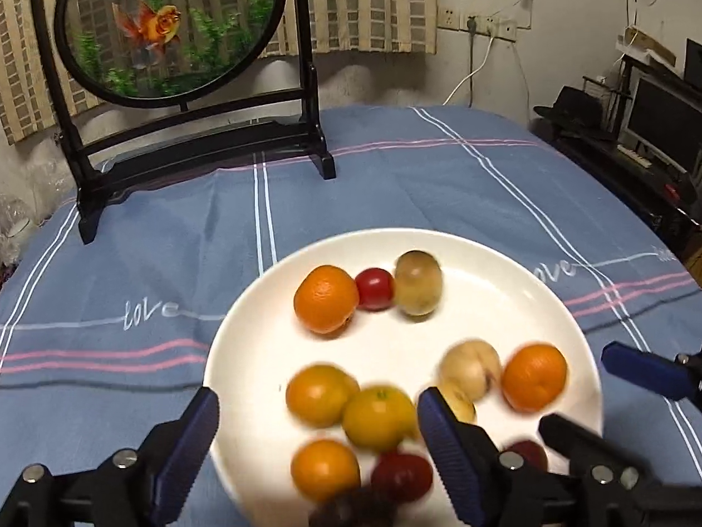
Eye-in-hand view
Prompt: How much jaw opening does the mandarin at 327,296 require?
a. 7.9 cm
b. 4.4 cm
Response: b

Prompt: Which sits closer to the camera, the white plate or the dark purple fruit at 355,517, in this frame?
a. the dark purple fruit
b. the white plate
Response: a

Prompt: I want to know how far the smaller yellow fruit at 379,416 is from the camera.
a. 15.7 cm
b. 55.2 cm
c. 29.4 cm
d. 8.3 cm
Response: a

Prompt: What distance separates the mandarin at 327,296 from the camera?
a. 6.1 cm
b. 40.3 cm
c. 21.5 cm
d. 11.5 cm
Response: c

